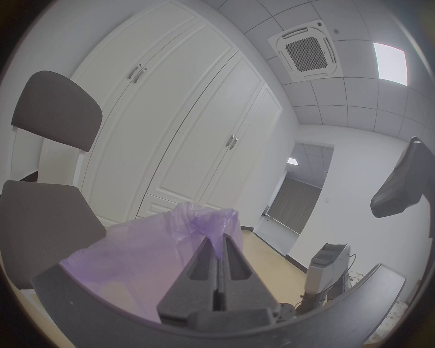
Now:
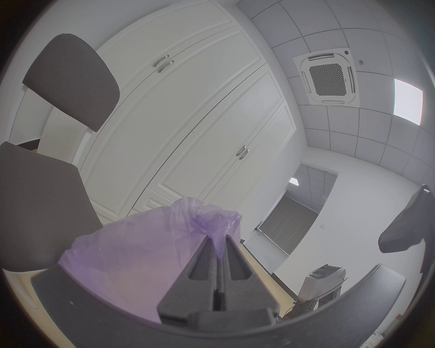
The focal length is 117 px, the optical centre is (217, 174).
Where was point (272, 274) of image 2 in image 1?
[286, 256]
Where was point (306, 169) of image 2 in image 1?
[303, 147]
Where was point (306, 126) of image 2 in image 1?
[294, 104]
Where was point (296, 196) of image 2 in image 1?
[297, 175]
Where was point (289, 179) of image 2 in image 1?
[286, 160]
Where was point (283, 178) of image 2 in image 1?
[279, 160]
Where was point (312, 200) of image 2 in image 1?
[314, 176]
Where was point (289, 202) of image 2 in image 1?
[292, 182]
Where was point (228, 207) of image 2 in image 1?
[229, 197]
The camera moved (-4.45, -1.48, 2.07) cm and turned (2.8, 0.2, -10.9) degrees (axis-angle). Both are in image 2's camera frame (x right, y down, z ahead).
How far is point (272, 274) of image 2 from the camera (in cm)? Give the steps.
Same point in image 1: (286, 256)
Lens distortion: too large to triangulate
Depth ≈ 163.2 cm
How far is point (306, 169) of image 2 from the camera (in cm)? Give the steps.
Same point in image 1: (303, 147)
Lens distortion: too large to triangulate
Depth ≈ 323.2 cm
